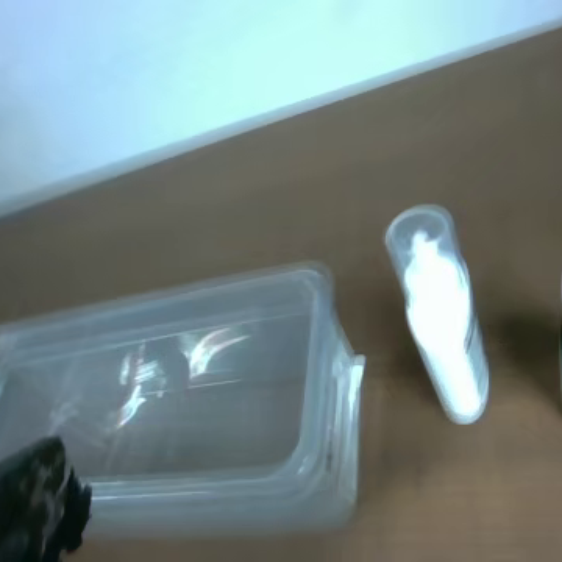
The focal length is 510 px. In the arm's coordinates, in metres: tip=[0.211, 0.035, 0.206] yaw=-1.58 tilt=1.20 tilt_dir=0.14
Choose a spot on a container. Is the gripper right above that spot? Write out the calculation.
Container: pixel (189, 383)
Going straight down, the gripper lands: below the image
Error right in the image ≈ -0.193 m
Error up in the image ≈ 0.176 m
Image right, in the arm's axes = (cos(yaw), sin(yaw)) = (cos(-1.58), sin(-1.58)) = (-0.009, -1.000)
Image up, in the arm's axes = (-sin(yaw), cos(yaw)) = (1.000, -0.009)
Move = error right × image right + error up × image up = -0.193 × (-0.009, -1.000) + 0.176 × (1.000, -0.009) = (0.178, 0.191) m
Goal = tip + move = (0.211, 0.035) + (0.178, 0.191) = (0.389, 0.226) m
Distance to move = √(0.178² + 0.191²) = 0.261 m
Lined up (within 0.02 m)? 0.261 ≥ 0.02, so no
